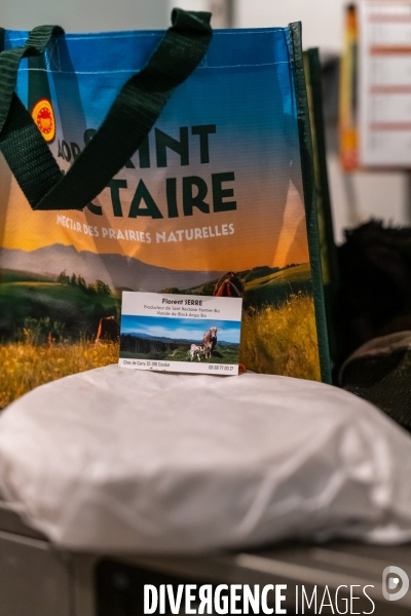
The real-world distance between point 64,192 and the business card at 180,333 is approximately 12.8 cm.
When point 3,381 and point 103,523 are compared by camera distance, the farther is point 3,381.
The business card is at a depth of 59.9 cm.
